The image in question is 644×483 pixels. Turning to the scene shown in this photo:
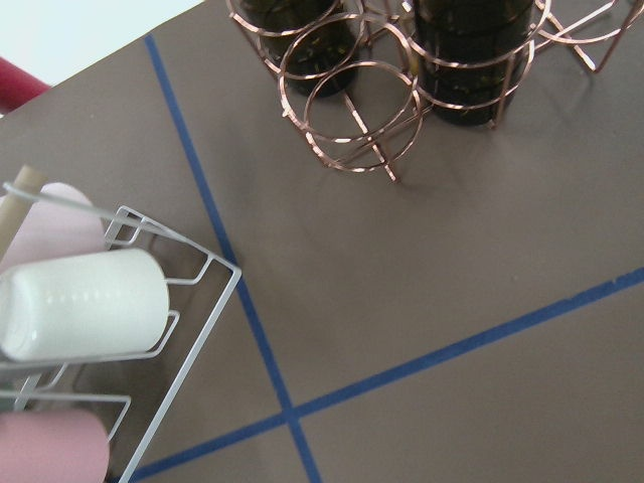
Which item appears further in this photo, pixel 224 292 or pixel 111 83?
pixel 111 83

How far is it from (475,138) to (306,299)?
190 mm

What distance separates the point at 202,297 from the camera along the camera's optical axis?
16.17 inches

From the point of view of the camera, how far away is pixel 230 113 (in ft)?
1.424

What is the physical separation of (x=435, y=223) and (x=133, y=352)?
0.243 metres

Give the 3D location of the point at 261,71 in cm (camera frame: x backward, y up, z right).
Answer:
(-43.4, 16.0, -5.7)

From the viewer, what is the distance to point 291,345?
386 mm

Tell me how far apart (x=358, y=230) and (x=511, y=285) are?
0.125 metres

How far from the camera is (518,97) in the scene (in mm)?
374

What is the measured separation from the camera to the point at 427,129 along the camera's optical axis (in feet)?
1.272

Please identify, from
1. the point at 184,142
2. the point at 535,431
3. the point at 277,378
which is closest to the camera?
the point at 535,431

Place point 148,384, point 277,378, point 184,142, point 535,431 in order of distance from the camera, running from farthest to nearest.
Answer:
1. point 184,142
2. point 148,384
3. point 277,378
4. point 535,431

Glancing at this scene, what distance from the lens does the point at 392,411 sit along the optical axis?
14.14 inches

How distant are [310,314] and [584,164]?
0.242m

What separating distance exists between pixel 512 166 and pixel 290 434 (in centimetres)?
27.6

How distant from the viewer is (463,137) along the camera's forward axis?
0.380m

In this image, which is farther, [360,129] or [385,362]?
[360,129]

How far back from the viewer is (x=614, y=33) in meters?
0.362

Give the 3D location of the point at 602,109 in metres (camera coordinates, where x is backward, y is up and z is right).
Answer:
(-0.358, 0.104, 0.215)

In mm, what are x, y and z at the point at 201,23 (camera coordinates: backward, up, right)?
(-459, 216, -118)

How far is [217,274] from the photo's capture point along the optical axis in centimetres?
41.1

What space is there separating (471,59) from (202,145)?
0.829 feet

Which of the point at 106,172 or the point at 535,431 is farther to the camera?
the point at 106,172
